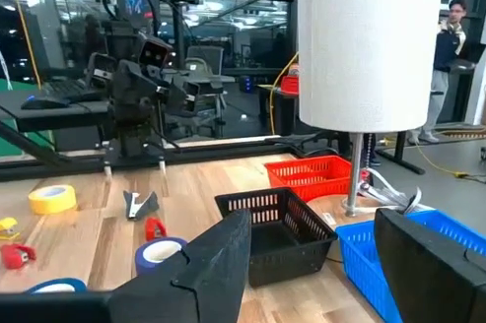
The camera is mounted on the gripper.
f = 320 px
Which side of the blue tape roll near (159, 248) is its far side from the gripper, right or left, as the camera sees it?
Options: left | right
left
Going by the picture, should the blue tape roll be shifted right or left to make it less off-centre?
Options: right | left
right
